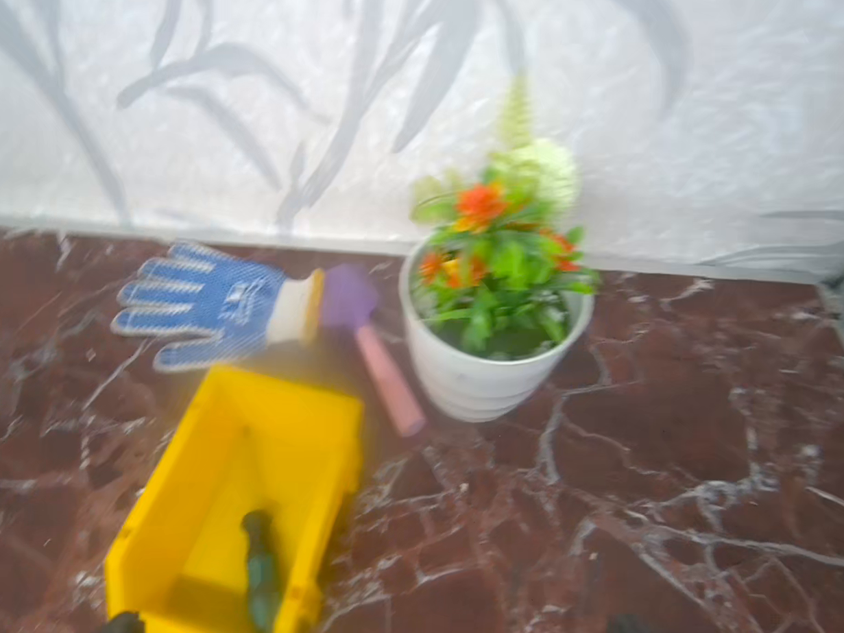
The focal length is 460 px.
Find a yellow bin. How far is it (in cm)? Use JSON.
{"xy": [264, 448], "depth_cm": 40.2}
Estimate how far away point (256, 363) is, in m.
0.45
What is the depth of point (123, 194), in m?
0.56
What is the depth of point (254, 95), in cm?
45.4
